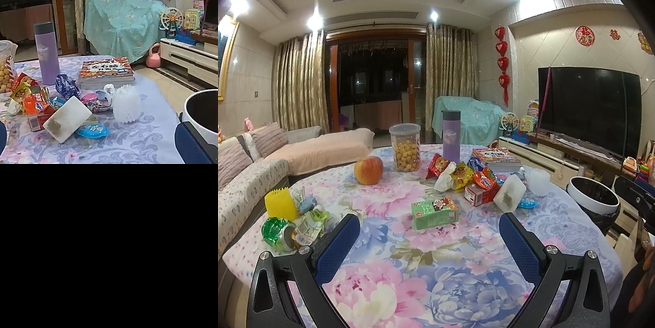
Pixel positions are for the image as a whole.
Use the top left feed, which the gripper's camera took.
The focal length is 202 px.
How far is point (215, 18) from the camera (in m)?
1.376
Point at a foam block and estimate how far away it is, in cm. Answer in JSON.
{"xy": [67, 122], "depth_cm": 34.4}
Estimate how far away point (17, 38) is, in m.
3.798
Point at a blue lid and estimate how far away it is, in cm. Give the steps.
Location: (92, 130)
Opposite edges: (75, 132), (109, 131)
Size in pixels = √((109 − 75)² + (132 − 131)²) = 34 px
Actual size ≈ 6.2 cm
Depth = focal length × actual size / size in pixels = 202 × 6.2 / 34 = 36.8 cm
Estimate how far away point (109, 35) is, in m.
2.089
